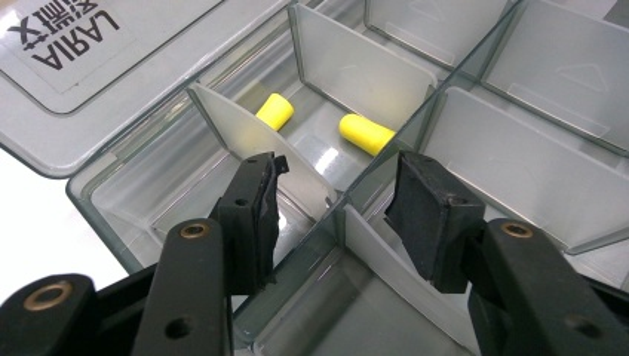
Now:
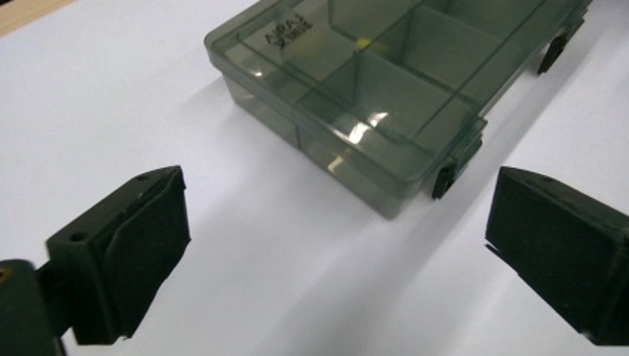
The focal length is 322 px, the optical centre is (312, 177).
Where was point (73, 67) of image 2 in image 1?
out of view
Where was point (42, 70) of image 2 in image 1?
out of view
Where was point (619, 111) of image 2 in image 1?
out of view
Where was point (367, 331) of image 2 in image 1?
out of view
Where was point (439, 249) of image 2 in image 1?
out of view
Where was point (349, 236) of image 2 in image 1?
out of view
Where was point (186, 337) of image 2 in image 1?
out of view
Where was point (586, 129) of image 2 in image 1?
out of view
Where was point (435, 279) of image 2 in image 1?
out of view
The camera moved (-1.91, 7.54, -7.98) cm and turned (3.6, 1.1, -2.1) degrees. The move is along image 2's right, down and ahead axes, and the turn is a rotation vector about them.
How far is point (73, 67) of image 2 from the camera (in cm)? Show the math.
Same point in image 1: out of view, so can't triangulate
Depth by eye ≈ 23.4 cm
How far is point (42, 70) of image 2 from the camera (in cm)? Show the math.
Same point in image 1: out of view, so can't triangulate
Depth by eye ≈ 23.5 cm
